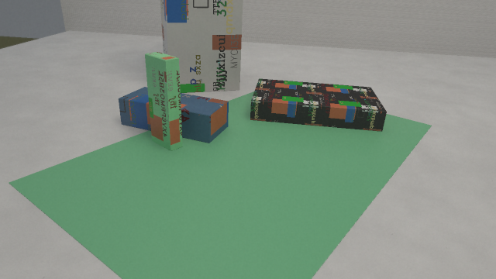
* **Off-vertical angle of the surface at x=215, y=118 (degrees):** 0
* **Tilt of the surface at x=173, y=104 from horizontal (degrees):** 90
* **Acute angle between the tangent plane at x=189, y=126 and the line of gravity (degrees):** 0
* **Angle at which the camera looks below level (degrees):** 26
